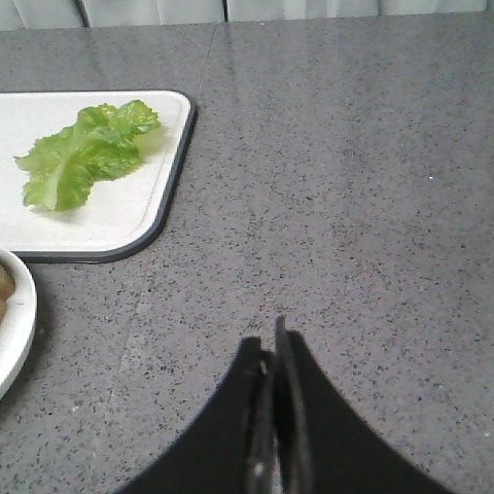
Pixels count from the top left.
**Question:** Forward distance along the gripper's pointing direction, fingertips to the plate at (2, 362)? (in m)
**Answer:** 0.177 m

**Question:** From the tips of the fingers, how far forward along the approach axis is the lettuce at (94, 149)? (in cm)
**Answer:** 35.2 cm

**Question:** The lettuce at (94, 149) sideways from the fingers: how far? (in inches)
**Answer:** left 6.2 in

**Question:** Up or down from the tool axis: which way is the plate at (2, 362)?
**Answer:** down

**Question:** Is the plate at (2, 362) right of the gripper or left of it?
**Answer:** left

